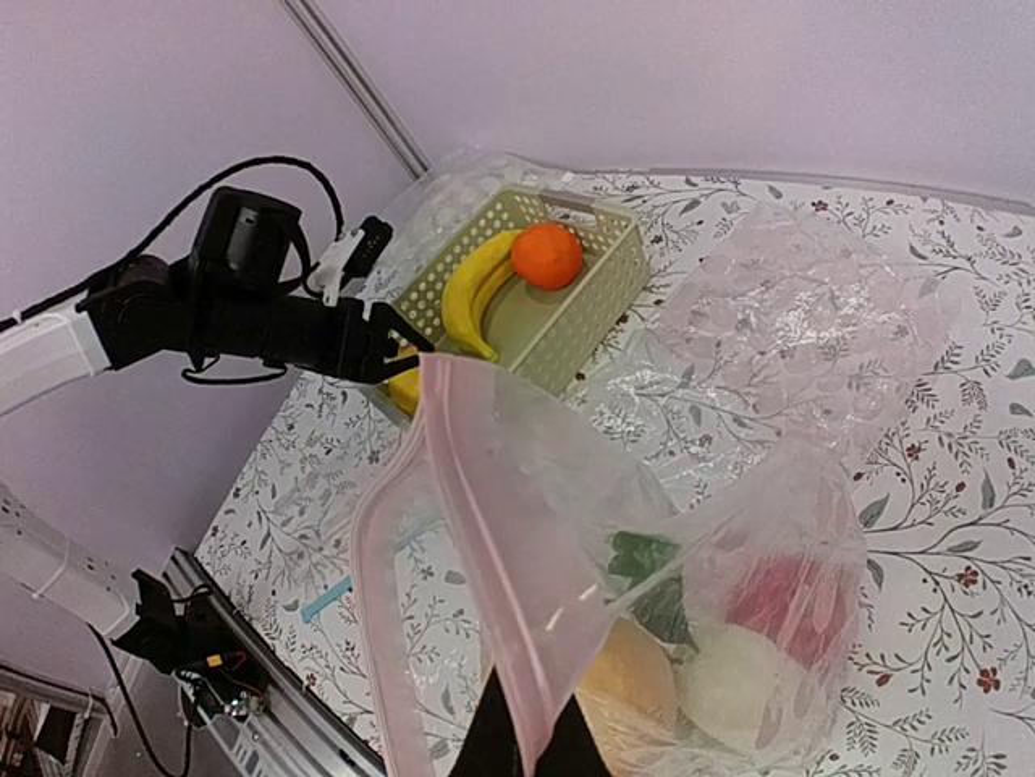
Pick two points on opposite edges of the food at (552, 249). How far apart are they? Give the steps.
Real span ≈ 6.7 cm
Edge pixels: (529, 281), (567, 230)
Span in the image = √((567 - 529)² + (281 - 230)²) = 64 px
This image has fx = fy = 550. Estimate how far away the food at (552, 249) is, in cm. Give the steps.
Distance = focal length × real span / span in the image = 550 × 6.7 / 64 = 57.6 cm
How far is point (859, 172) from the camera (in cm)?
50.3
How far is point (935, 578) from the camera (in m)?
0.292
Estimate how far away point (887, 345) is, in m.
0.398
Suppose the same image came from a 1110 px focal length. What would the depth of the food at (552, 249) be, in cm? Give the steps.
Distance = focal length × real span / span in the image = 1110 × 6.7 / 64 = 116.2 cm
